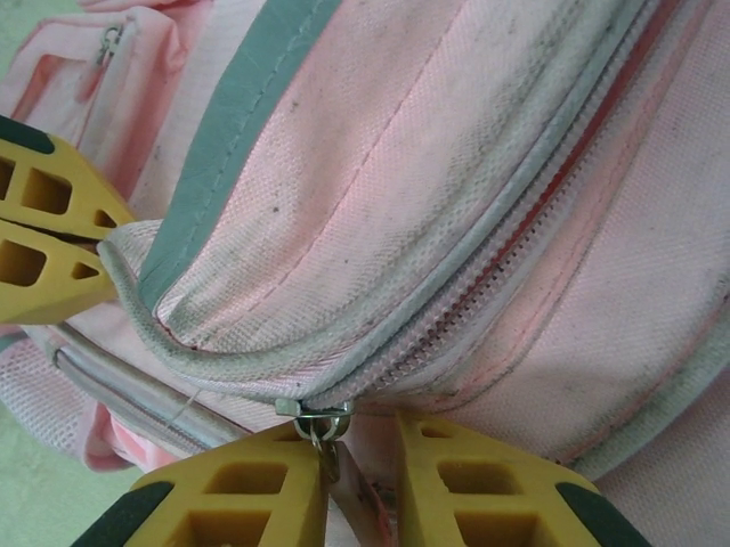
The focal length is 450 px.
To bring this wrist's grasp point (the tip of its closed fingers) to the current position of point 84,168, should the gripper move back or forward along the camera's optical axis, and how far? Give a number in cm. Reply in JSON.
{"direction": "forward", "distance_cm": 3.1}

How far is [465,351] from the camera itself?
0.085 m

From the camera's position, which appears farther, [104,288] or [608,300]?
[104,288]

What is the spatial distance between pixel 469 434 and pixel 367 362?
24 mm

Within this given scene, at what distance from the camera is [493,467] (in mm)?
71

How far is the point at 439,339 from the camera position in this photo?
0.079 m

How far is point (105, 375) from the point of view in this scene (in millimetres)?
137

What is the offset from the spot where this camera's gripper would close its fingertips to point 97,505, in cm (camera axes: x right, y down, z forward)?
(-13.5, 8.0, 12.5)

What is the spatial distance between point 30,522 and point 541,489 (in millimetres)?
277

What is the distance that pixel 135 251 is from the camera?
112 millimetres

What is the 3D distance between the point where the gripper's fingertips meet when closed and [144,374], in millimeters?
76

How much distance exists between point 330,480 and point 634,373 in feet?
0.188

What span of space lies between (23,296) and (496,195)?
0.116 m

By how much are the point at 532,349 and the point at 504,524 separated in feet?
0.115

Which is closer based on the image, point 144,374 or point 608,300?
point 608,300

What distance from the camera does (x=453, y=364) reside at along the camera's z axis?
0.084 meters

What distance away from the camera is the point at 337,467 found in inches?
2.95

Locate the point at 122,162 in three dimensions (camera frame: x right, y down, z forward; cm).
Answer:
(-9.4, -4.2, 17.0)

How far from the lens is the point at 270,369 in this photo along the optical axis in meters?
0.073

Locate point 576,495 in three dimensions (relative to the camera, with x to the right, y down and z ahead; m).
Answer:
(0.029, 0.031, 0.061)

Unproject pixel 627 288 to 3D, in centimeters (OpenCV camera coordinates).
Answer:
(4.9, 0.3, 8.3)

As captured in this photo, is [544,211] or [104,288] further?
[104,288]

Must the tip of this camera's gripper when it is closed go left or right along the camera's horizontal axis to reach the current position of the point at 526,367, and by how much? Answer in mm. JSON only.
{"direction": "right", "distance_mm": 30}

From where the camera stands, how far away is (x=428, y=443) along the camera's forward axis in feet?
0.250

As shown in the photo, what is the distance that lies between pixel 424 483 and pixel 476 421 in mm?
26
